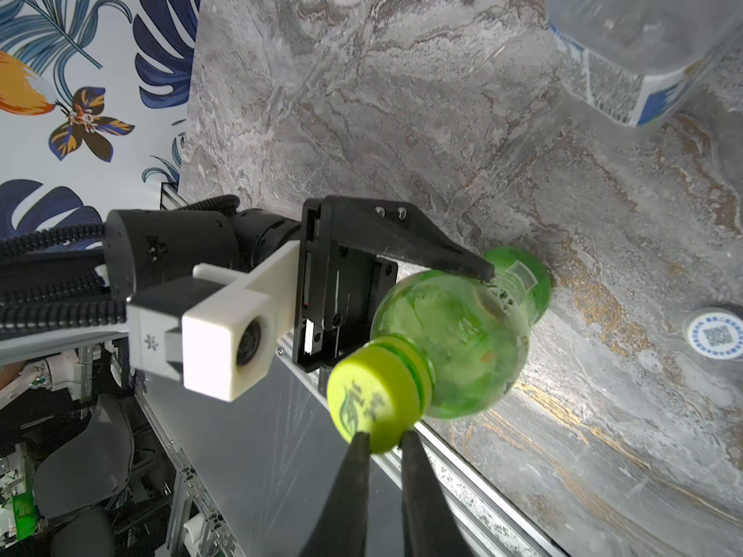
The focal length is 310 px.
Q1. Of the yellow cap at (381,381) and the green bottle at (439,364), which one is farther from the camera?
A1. Probably the green bottle.

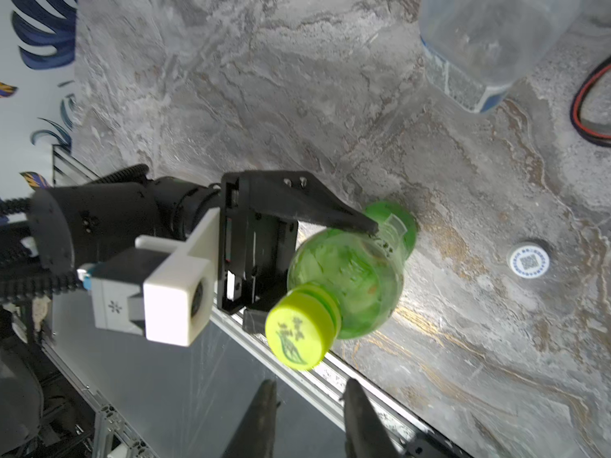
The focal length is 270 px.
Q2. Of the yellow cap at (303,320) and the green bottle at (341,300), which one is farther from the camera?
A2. Probably the green bottle.

